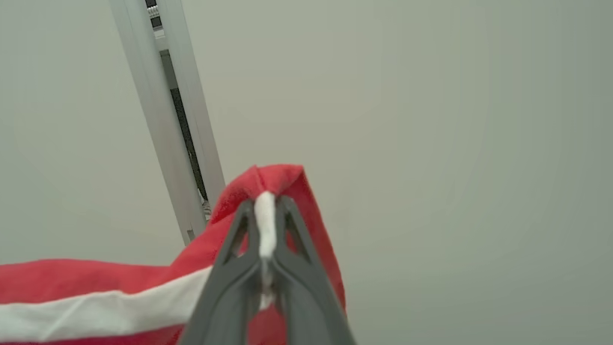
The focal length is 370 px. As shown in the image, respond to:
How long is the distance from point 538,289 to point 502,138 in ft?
0.698

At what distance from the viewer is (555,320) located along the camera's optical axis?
53.0cm

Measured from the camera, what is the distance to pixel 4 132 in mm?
466

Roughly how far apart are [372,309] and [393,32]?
1.185 feet

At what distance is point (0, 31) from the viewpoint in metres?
0.432

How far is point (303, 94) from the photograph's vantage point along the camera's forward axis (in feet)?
1.476

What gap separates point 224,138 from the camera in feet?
1.532

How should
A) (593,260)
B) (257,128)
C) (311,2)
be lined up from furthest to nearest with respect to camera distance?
(593,260)
(257,128)
(311,2)

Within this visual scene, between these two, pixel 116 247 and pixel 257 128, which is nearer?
pixel 257 128

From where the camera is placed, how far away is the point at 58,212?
0.498 meters

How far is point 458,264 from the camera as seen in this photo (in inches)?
20.01

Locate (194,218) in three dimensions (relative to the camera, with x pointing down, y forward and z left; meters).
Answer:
(0.064, 0.502, 0.157)

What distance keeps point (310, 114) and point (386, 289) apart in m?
0.260

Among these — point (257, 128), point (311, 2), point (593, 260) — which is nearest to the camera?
point (311, 2)

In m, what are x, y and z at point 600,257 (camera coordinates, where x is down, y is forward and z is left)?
(0.106, 0.504, -0.365)

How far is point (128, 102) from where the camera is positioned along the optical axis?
1.504ft

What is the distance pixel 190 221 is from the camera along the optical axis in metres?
0.503

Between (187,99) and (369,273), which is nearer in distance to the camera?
(187,99)

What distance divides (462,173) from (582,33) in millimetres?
189

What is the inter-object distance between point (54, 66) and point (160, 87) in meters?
0.147

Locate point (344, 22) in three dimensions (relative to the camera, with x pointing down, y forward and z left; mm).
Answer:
(-169, 428, -42)

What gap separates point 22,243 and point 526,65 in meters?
0.723

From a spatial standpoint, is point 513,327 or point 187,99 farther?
point 513,327
